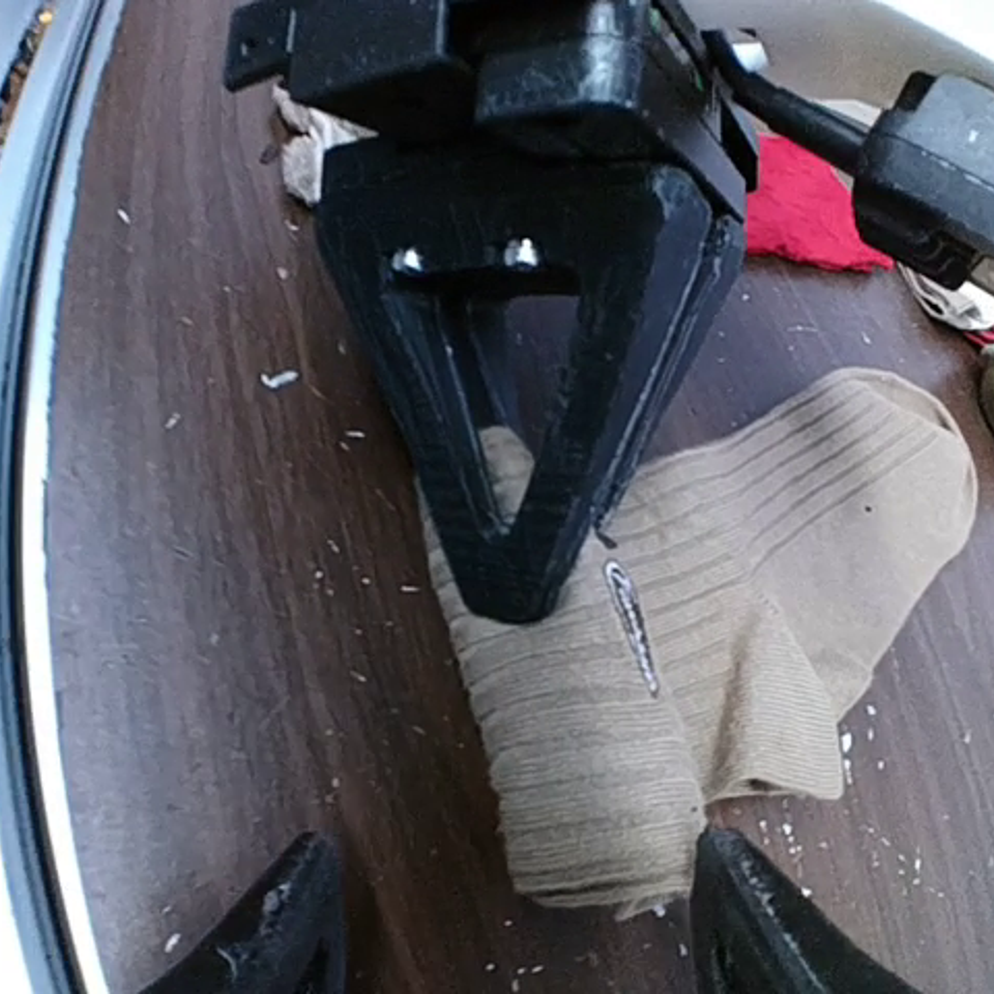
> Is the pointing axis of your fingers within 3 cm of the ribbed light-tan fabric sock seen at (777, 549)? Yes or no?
No.
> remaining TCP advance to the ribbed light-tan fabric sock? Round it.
10 cm.
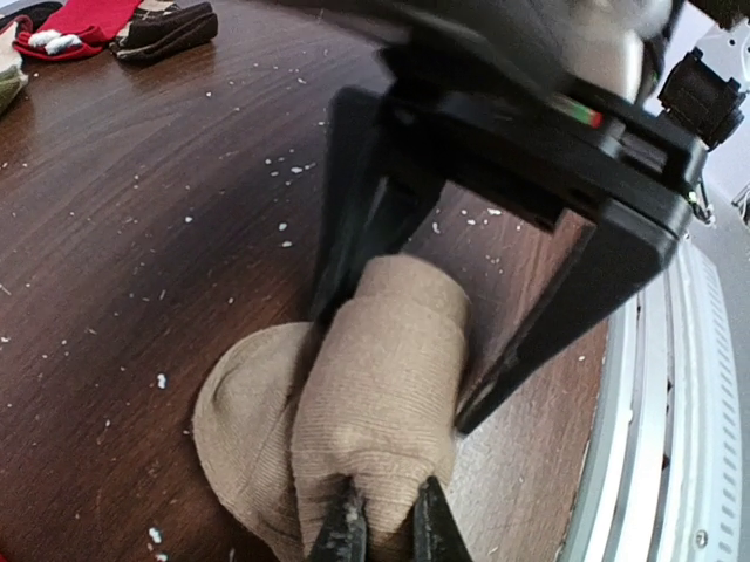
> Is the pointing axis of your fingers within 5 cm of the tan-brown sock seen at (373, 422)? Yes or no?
Yes.
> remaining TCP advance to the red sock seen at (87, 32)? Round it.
18 cm.
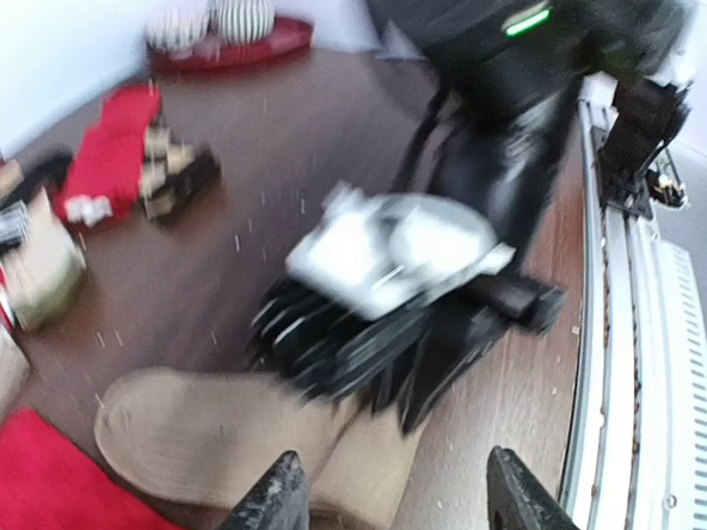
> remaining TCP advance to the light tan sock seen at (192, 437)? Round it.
7 cm.
